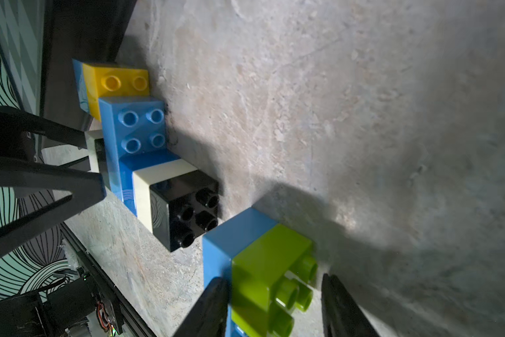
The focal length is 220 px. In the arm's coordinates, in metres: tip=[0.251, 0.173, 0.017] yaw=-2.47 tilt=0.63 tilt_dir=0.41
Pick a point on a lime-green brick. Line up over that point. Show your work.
Lime-green brick: pixel (266, 273)
Going straight down, the gripper lands at: (272, 287)
Offset right in the image ≈ 0.003 m
Offset up in the image ≈ 0.015 m
Image right, in the arm's axes = (cos(yaw), sin(yaw)) = (cos(-2.47), sin(-2.47)) = (-0.783, -0.622)
Image up, in the arm's axes = (-sin(yaw), cos(yaw)) = (0.622, -0.783)
Move = offset right × image right + offset up × image up = 0.003 × (-0.783, -0.622) + 0.015 × (0.622, -0.783) = (0.007, -0.014) m
Goal = tip + move = (0.251, 0.173) + (0.007, -0.014) = (0.258, 0.159) m
Distance to move = √(0.007² + (-0.014)²) = 0.016 m
Already lined up (within 0.02 m)? 0.016 < 0.02, so yes
